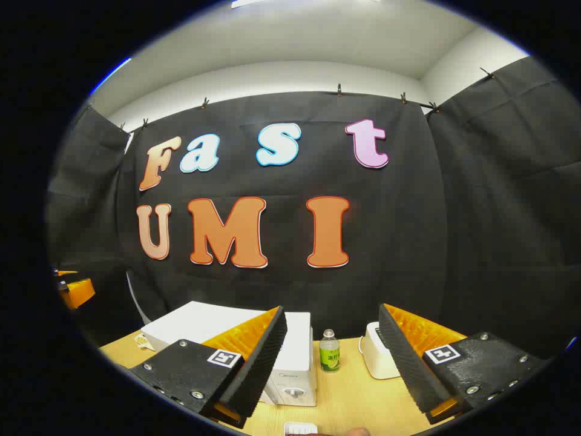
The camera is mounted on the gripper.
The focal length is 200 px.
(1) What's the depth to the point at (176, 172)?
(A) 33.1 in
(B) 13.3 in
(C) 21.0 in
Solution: (A) 33.1 in
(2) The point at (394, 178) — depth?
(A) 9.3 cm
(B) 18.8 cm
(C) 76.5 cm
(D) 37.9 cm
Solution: (C) 76.5 cm
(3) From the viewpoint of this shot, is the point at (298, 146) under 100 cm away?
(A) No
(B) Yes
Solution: (B) Yes
